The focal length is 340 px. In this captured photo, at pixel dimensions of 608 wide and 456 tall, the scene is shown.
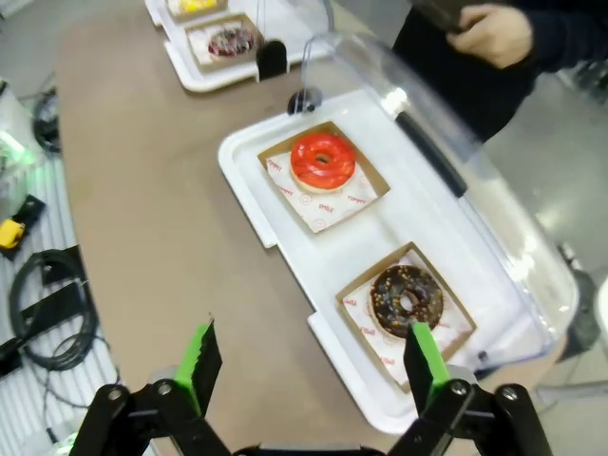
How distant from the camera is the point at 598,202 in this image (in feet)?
5.578

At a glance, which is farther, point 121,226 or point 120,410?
point 121,226

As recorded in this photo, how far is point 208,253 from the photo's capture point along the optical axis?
0.435m

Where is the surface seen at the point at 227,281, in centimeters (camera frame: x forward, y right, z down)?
(42.3, -9.6, 5.9)

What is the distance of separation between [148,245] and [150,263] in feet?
0.086

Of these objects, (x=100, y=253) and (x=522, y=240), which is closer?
(x=522, y=240)

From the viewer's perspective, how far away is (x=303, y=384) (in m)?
0.380

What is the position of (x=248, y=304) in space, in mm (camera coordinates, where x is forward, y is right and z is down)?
(414, -68, 85)

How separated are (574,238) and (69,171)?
225.3 cm

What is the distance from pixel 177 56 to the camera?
0.547 meters

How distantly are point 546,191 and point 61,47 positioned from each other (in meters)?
2.315

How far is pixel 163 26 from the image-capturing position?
59.7cm

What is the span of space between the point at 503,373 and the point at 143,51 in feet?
2.790

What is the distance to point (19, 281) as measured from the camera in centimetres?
51.3

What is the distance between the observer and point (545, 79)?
2155 mm

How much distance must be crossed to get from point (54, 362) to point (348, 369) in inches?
20.14

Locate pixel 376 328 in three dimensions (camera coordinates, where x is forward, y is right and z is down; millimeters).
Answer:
(388, 85, 109)

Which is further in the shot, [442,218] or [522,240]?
[442,218]

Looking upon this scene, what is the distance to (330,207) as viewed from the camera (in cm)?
46.5

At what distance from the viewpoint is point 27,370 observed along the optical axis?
17.83 inches

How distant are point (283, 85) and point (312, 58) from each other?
0.605 ft

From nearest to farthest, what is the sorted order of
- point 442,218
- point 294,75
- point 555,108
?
point 442,218, point 294,75, point 555,108

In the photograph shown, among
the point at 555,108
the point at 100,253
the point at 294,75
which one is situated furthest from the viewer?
the point at 555,108
